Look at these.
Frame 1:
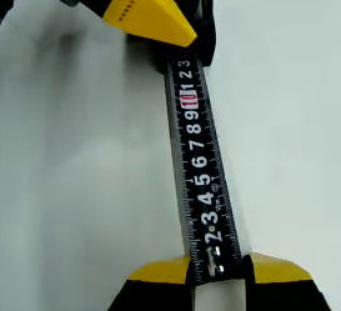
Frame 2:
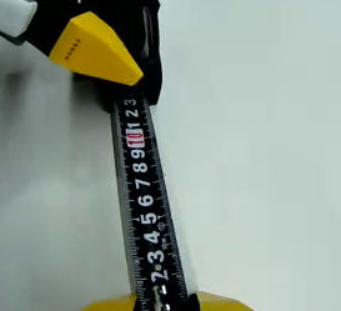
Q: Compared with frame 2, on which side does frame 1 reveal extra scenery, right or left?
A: Left.
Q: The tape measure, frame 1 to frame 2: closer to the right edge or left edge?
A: Left edge.
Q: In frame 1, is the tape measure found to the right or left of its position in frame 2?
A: Right.
